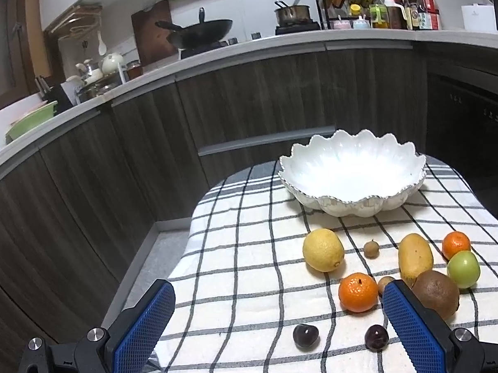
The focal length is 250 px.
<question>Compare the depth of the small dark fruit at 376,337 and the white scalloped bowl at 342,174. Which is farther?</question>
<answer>The white scalloped bowl</answer>
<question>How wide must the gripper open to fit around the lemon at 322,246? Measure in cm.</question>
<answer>~5 centimeters</answer>
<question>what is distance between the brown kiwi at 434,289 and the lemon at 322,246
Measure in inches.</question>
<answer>~6 inches</answer>
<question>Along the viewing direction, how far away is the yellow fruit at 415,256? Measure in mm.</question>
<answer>~287 millimeters</answer>
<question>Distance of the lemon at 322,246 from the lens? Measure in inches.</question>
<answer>~12 inches</answer>
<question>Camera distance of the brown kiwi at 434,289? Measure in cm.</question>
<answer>~22 centimeters</answer>
